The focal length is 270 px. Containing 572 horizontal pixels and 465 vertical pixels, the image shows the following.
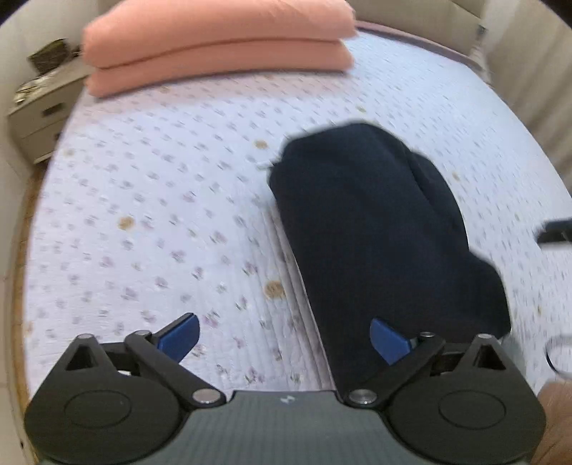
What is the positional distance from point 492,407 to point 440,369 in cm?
3.8

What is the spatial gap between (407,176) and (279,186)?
0.157 meters

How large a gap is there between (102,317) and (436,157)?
607 millimetres

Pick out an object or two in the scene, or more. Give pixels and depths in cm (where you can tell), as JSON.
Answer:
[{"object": "bed", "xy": [143, 215], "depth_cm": 29.6}, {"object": "folded pink quilt", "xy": [218, 47], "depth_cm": 39.4}, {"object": "dark navy garment", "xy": [375, 229], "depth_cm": 24.9}, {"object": "white bedside cabinet", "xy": [39, 118]}]

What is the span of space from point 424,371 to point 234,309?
0.219 metres

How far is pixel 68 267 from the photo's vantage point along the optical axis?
248 millimetres

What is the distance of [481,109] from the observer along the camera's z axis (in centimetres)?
67.5

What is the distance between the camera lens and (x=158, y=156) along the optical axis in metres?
0.338

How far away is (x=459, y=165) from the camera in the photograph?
0.465 meters

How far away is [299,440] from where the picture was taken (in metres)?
0.047

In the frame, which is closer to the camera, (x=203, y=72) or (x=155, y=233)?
(x=155, y=233)

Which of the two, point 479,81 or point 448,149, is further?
point 479,81

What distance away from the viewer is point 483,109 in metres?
0.680

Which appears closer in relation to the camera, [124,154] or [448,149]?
[124,154]

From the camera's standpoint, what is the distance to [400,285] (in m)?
0.232

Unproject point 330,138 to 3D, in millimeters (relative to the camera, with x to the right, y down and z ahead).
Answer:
(46, -132, 279)

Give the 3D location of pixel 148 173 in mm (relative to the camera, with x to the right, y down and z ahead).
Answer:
(-194, -114, 323)

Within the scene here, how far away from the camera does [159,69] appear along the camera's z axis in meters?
0.381
